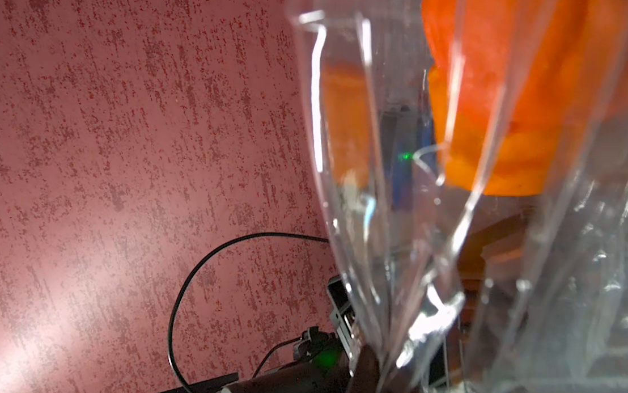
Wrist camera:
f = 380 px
Input: Depth estimate for the spot at pixel (165, 289), please.
Output: about 691 millimetres
Input: whats closer to the camera the spot at pixel (106, 113) or the spot at pixel (289, 372)
Output: the spot at pixel (289, 372)
Input: Tell me: the spot at pixel (315, 313) or the spot at pixel (12, 67), which is nearer the camera?
Output: the spot at pixel (12, 67)
Input: What's the camera's distance to the spot at pixel (43, 203)?
Output: about 644 millimetres
